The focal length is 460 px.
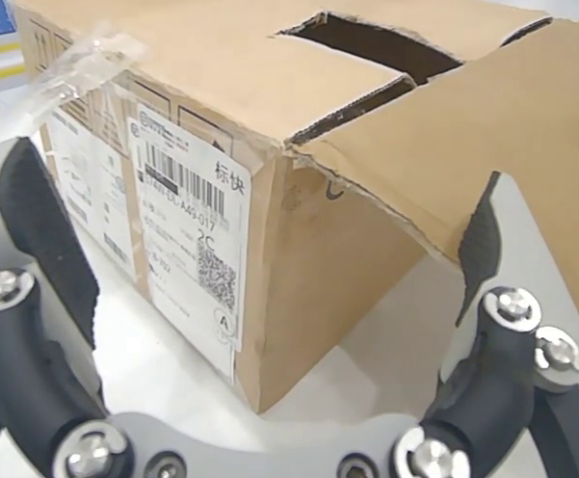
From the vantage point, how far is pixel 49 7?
0.755ft

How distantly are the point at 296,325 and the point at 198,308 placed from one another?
0.052m

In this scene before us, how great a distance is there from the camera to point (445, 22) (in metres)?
0.300

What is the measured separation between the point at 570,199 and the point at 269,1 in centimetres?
19.9

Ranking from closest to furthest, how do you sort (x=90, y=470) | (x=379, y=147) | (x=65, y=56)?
(x=90, y=470), (x=379, y=147), (x=65, y=56)

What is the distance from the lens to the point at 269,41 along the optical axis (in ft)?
0.690

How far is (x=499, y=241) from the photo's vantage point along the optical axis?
0.103m

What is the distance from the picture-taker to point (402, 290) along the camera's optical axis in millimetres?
322

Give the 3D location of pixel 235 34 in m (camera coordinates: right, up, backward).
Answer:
(-0.026, 0.100, -0.214)

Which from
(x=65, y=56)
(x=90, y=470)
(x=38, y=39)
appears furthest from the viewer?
(x=38, y=39)

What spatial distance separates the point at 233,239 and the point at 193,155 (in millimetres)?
38

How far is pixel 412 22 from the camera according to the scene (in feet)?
0.969

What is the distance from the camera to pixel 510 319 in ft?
0.277

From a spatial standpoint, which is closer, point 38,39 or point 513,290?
point 513,290

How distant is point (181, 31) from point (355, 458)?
20.8 cm

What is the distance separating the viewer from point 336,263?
0.732 feet

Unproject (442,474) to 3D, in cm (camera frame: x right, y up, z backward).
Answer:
(1.8, -2.8, -6.2)

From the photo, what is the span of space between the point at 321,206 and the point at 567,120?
0.357 ft

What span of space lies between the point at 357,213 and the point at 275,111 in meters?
0.070

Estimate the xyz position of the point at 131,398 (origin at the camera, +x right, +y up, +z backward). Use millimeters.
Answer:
(-83, -83, -252)

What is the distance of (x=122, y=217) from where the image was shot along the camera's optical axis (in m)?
0.264

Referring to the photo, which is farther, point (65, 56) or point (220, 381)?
point (220, 381)

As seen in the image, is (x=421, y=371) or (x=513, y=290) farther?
(x=421, y=371)
